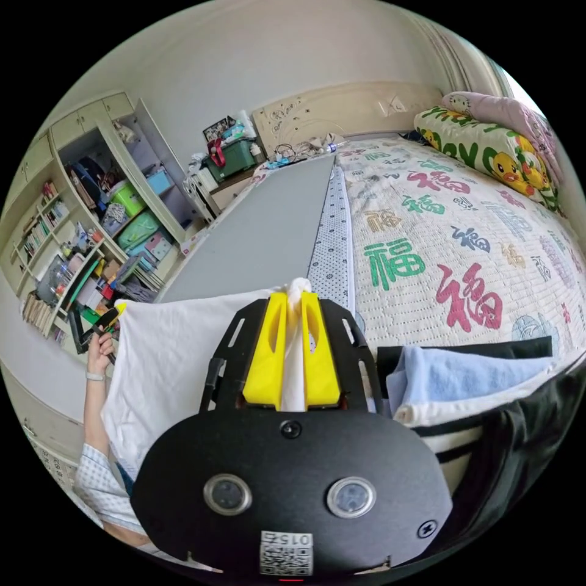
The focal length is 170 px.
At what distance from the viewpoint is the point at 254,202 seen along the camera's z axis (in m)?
0.67

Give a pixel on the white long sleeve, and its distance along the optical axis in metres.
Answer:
[171, 348], 0.277 metres

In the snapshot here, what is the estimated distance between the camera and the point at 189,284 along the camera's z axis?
1.330ft

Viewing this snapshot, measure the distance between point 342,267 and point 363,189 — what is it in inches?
13.46

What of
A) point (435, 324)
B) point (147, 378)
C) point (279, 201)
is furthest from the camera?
point (279, 201)

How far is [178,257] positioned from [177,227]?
16.21 inches

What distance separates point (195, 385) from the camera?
211mm

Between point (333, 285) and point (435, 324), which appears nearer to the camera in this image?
point (435, 324)

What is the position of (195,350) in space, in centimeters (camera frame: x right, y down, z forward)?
(-16.5, 8.7, 25.4)

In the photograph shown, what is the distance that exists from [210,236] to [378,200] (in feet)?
1.94

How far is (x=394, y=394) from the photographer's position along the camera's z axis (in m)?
0.13

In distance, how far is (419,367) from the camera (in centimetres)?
11.8

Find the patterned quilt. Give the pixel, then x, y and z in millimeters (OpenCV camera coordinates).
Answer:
[439,244], at (261, -96, 234)

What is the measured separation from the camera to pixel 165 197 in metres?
1.81

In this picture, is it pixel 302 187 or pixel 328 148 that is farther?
pixel 328 148

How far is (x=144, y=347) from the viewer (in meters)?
0.31

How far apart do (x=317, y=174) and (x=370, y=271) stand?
0.66 m

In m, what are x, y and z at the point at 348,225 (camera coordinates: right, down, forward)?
(0.119, -0.158, 0.346)

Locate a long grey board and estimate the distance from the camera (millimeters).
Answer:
(262, 232), 444 millimeters

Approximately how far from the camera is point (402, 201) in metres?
0.34
